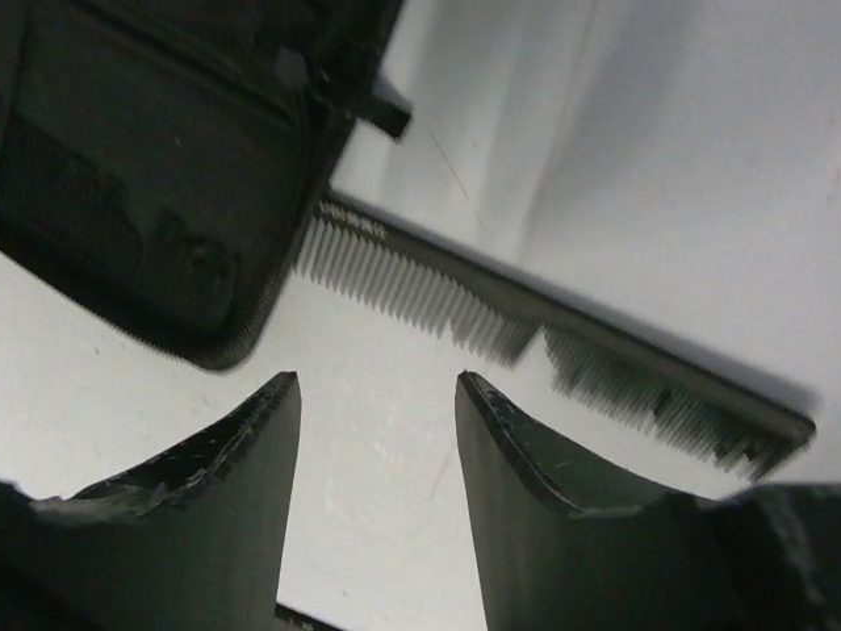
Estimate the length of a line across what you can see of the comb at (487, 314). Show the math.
True size: about 16.1 cm
Edge pixels: (308, 231), (792, 455)
Apparent size = sqrt((792 - 308)^2 + (455 - 231)^2) = 533 px
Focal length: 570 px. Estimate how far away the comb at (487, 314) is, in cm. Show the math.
Distance = focal length * true size / apparent size = 570 * 16.1 / 533 = 17.2 cm
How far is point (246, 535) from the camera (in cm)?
8.7
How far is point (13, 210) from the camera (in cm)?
18.9
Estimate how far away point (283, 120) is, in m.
0.16
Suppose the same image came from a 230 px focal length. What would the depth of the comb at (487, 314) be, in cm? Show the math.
Distance = focal length * true size / apparent size = 230 * 16.1 / 533 = 6.9 cm
